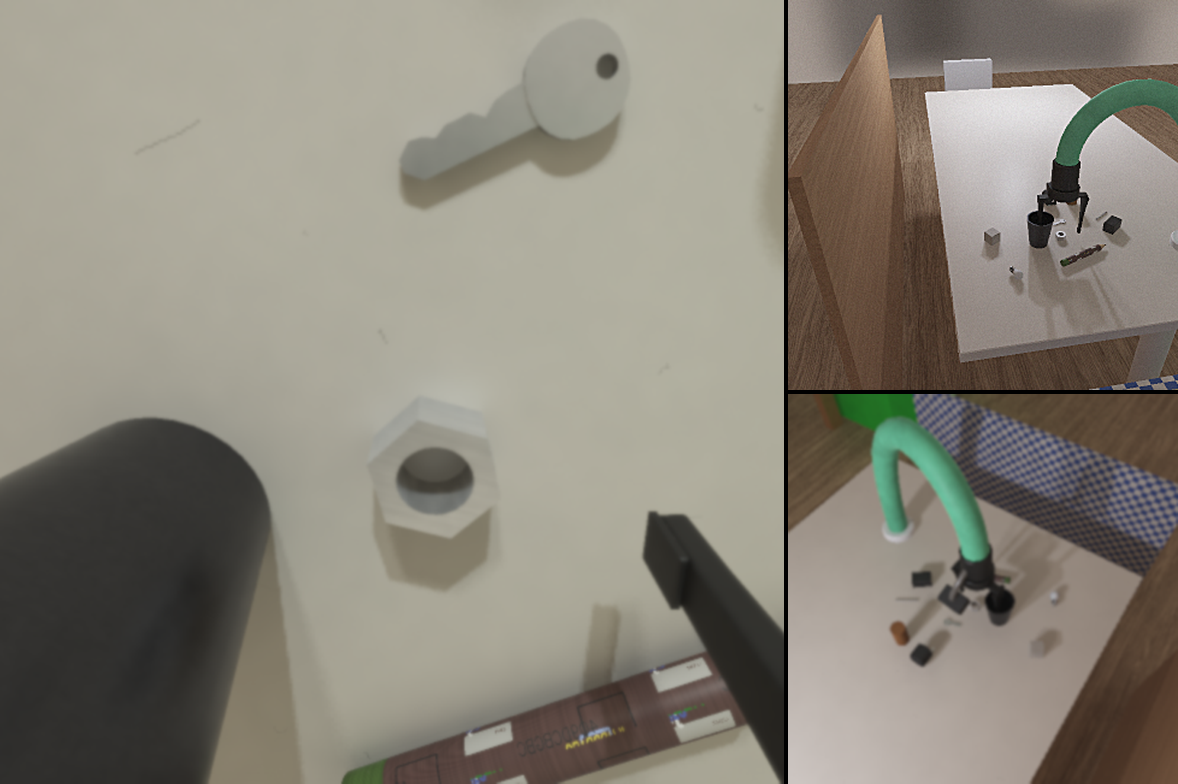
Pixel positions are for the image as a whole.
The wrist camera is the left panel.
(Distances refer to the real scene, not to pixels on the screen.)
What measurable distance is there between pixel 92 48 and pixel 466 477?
0.358ft

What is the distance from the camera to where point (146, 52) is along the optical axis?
0.10m

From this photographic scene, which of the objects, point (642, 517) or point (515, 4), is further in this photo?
point (642, 517)

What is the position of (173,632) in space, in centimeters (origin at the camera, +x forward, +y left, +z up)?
(8.0, 3.1, -3.4)

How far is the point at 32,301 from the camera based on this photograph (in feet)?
0.39

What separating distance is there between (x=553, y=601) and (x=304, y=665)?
72mm

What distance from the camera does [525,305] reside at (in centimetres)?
11.1

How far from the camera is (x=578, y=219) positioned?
0.342 ft

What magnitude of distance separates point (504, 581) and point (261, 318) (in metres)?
0.09

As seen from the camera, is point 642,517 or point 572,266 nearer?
point 572,266

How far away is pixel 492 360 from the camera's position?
116 millimetres

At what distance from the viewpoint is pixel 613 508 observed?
0.420 feet

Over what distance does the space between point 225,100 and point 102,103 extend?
23 millimetres

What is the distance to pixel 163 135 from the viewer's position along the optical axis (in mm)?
105

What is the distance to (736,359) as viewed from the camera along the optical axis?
0.11 metres

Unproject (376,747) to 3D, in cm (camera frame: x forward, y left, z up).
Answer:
(16.5, 0.4, -10.9)
